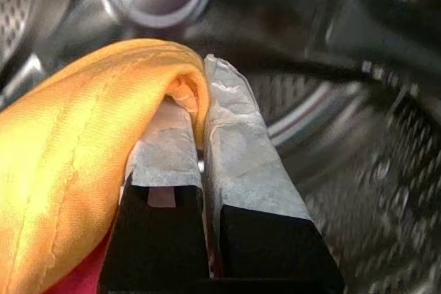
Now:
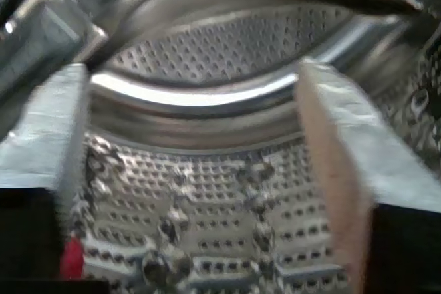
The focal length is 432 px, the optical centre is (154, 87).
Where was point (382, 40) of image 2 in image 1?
[346, 109]
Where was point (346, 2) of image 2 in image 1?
[312, 72]
